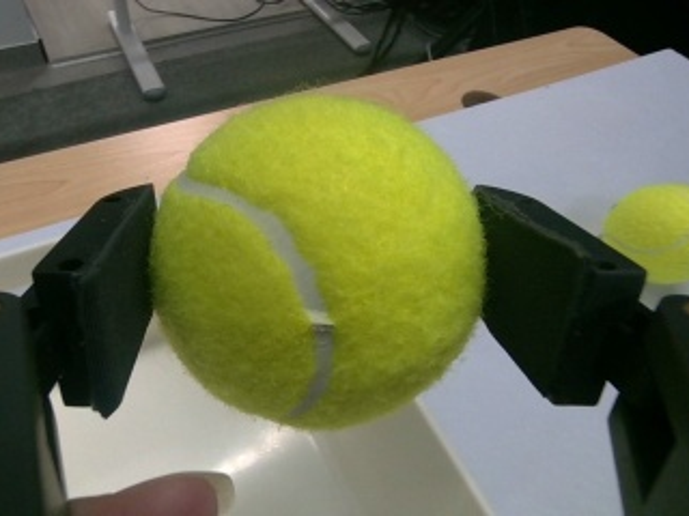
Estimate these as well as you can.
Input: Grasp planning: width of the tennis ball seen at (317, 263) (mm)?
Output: 54 millimeters
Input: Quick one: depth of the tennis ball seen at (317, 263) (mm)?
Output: 62 millimeters
